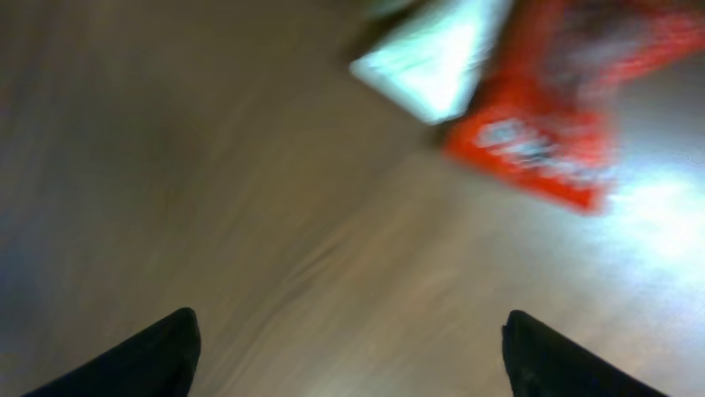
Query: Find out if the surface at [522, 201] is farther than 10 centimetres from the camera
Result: Yes
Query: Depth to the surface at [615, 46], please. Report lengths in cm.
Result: Approximately 24 centimetres
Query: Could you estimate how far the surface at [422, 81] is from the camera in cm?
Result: Approximately 27 centimetres
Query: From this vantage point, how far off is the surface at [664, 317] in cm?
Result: Approximately 31 centimetres
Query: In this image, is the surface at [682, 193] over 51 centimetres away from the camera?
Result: No
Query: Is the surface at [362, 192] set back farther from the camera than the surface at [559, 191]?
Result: Yes
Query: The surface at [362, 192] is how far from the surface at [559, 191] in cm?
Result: Approximately 15 centimetres
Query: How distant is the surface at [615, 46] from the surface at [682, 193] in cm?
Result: Approximately 14 centimetres
